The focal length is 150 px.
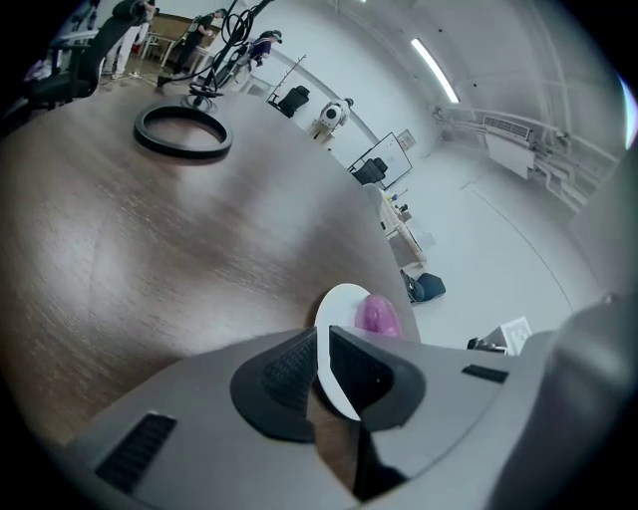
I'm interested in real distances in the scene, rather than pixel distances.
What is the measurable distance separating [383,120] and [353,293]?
13.600 ft

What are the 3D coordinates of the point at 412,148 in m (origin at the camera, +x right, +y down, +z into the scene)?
(2.248, -2.632, 2.947)

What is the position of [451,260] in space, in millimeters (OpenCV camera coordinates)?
(1862, 81, 1776)

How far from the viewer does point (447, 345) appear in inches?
52.31

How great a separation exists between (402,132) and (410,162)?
75.3cm

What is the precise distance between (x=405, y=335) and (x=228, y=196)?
358mm

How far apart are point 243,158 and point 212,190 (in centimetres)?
9.9

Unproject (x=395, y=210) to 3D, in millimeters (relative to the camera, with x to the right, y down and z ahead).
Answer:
(978, -587, 1841)

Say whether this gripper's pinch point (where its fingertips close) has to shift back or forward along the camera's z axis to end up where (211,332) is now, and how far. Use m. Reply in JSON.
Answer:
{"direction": "back", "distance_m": 0.034}

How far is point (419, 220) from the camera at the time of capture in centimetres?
201.0

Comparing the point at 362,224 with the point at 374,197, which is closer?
the point at 362,224

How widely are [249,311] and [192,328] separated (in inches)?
1.59

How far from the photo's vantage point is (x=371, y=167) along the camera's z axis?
104.95 inches

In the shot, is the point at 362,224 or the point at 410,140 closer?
the point at 362,224

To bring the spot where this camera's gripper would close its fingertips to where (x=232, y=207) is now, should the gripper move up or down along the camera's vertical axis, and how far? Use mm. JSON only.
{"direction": "up", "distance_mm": 101}

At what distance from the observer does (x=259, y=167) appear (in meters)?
0.203

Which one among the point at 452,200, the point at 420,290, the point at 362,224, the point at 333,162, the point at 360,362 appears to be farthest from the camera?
the point at 452,200

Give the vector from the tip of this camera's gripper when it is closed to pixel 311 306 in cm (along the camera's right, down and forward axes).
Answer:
(-1.8, -0.2, 3.4)

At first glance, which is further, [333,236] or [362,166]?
[362,166]

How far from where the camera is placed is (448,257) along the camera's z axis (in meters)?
1.827

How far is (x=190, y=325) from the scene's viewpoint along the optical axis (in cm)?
7.0

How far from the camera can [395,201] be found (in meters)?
2.139

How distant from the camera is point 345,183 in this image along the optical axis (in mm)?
538

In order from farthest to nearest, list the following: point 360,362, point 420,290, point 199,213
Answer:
1. point 420,290
2. point 199,213
3. point 360,362

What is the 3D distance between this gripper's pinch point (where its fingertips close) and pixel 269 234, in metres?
0.107

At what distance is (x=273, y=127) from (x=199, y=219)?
443mm

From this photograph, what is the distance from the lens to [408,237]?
5.892 feet
